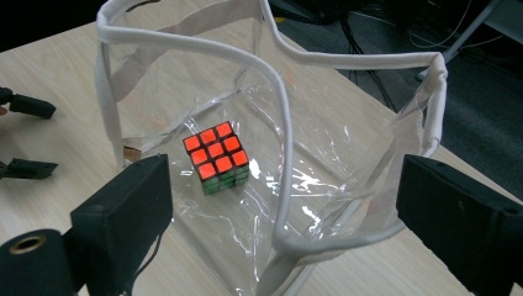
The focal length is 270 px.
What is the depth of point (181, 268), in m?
0.278
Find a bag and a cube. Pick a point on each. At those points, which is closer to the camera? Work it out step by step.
Bag: at (200, 68), depth ≈ 43.6 cm
Cube: at (215, 151), depth ≈ 28.8 cm
Compare the depths: 28.8 < 43.6
Closer to the camera: cube
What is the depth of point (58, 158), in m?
0.322
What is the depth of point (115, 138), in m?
0.235
